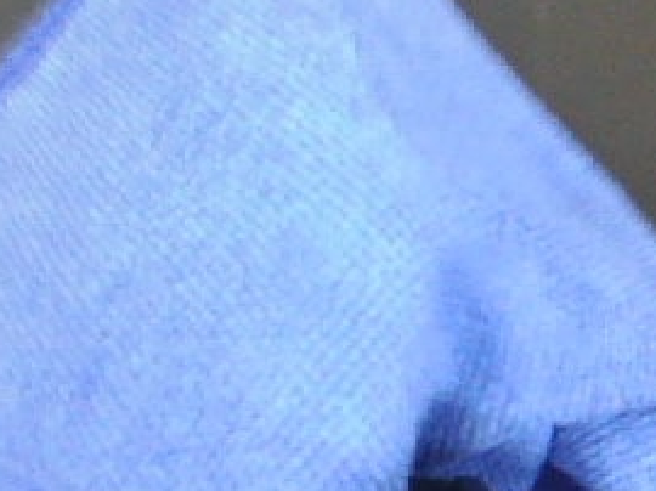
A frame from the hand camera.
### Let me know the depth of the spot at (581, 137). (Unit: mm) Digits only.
217

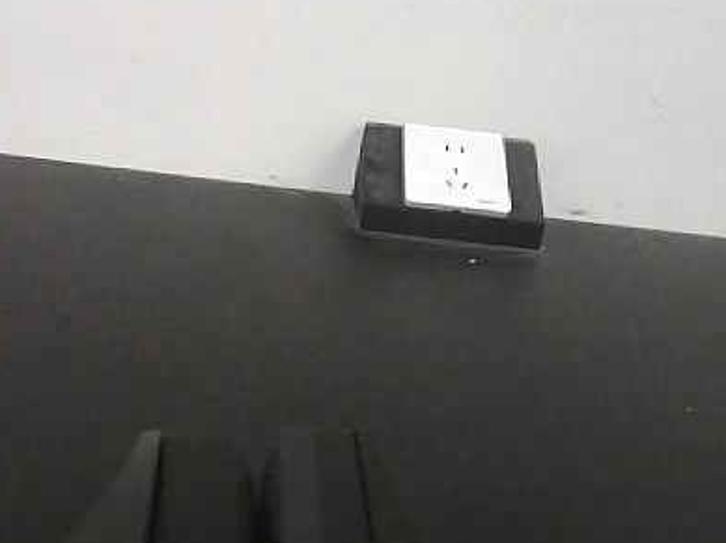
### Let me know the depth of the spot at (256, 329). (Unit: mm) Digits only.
561

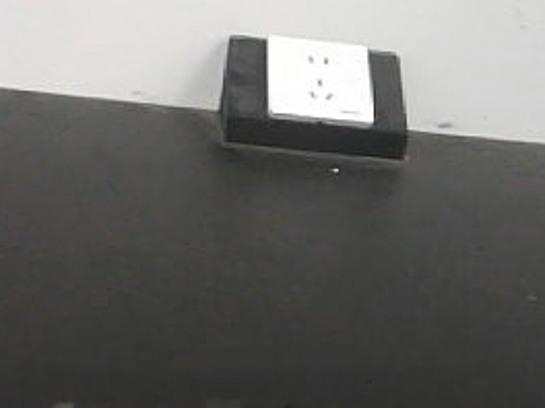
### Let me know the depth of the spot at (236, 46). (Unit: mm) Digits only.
863

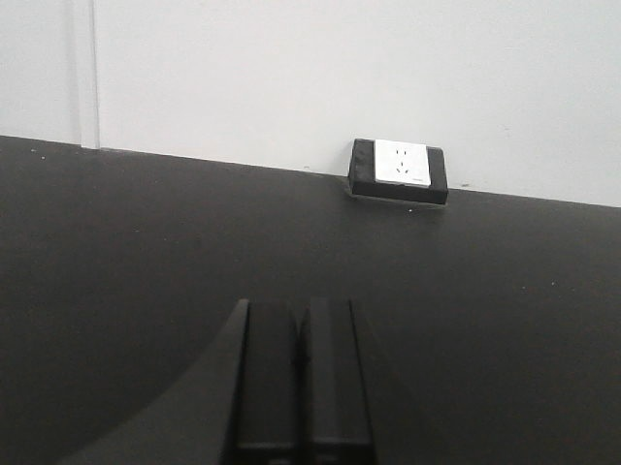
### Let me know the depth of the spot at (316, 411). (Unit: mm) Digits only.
81

